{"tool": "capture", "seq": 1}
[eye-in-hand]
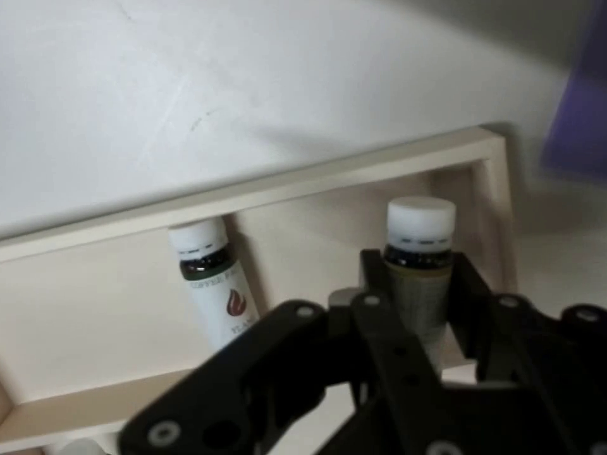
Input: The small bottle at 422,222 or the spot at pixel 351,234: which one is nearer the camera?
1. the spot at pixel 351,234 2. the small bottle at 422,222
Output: 2. the small bottle at 422,222
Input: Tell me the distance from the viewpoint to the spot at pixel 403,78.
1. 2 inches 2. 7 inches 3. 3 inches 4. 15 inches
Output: 2. 7 inches
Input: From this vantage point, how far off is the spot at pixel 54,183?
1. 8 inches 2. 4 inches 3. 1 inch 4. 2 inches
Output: 1. 8 inches
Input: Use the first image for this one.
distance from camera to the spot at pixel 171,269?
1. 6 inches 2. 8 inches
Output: 2. 8 inches
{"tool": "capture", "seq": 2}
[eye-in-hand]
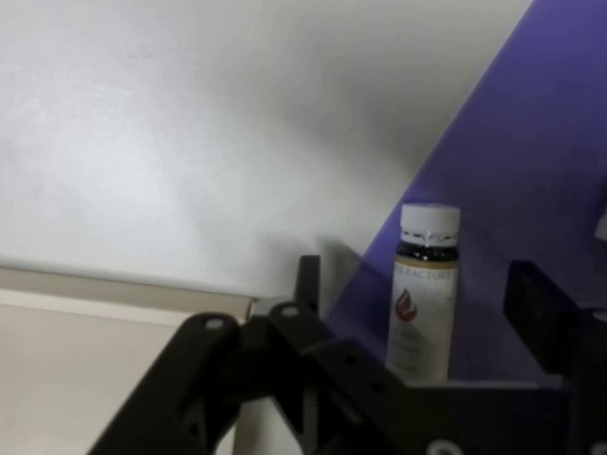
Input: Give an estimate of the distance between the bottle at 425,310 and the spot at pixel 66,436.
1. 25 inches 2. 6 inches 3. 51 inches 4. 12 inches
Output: 2. 6 inches
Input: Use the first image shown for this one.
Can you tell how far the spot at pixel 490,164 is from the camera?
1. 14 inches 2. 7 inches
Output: 2. 7 inches
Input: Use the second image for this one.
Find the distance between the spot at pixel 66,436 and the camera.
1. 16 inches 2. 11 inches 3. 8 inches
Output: 3. 8 inches
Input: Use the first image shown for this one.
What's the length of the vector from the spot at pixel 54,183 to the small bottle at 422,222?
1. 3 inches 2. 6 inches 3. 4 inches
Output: 2. 6 inches
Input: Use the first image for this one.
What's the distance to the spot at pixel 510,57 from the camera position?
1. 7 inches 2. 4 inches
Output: 1. 7 inches
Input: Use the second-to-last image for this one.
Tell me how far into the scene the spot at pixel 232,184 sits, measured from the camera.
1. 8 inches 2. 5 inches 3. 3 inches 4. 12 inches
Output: 1. 8 inches
